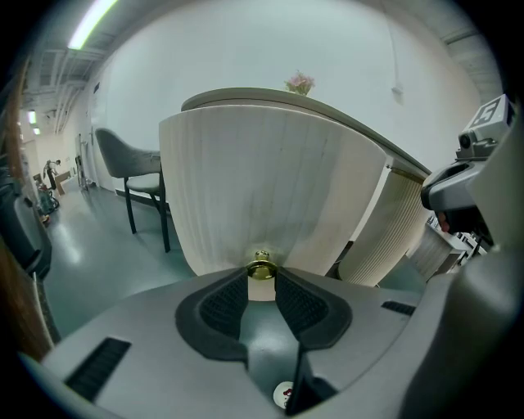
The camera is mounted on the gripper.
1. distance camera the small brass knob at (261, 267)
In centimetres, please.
9.9 centimetres
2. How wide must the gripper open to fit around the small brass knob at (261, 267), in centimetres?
2.4 centimetres
